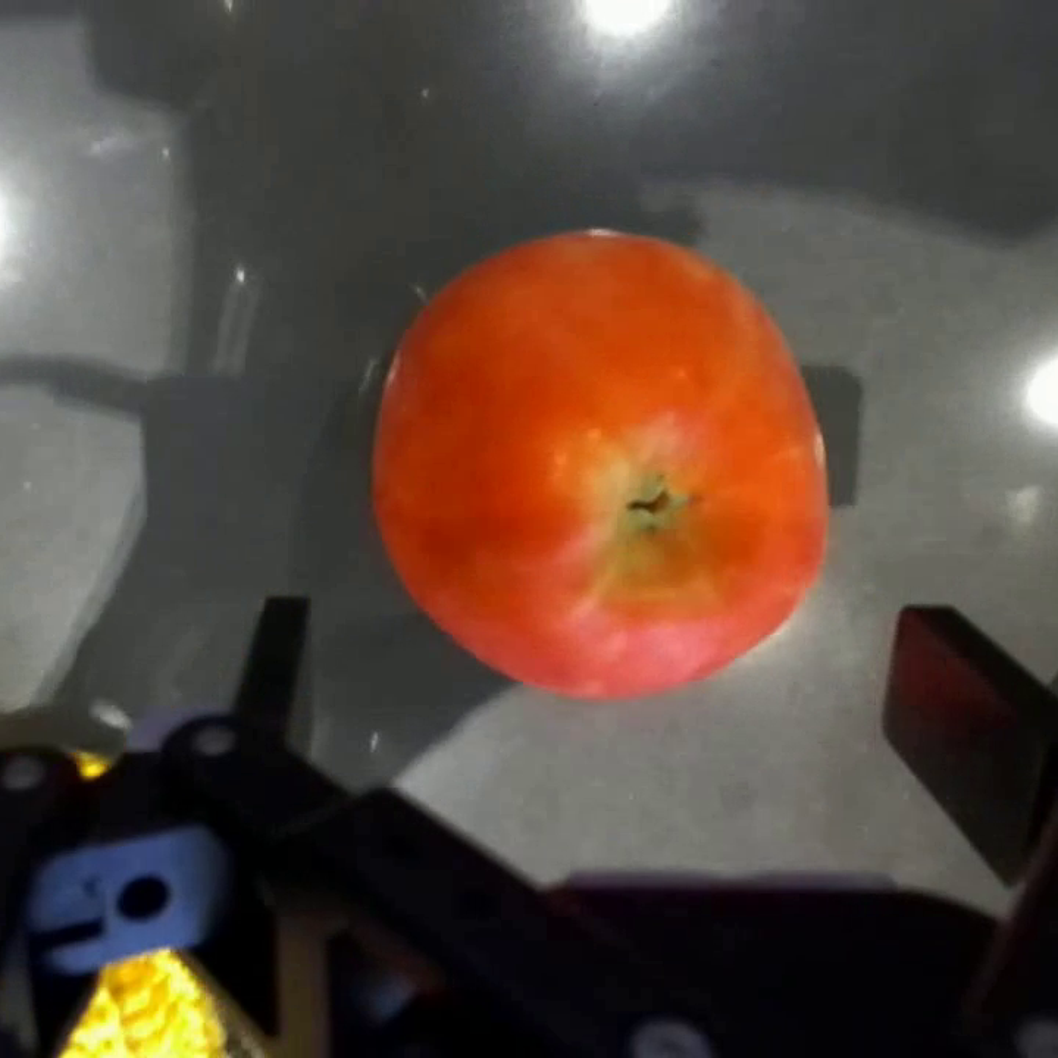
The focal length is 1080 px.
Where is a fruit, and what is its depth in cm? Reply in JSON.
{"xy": [604, 504], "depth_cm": 16.6}
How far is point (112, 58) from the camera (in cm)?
23.1
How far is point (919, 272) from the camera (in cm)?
25.6
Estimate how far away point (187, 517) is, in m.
0.242
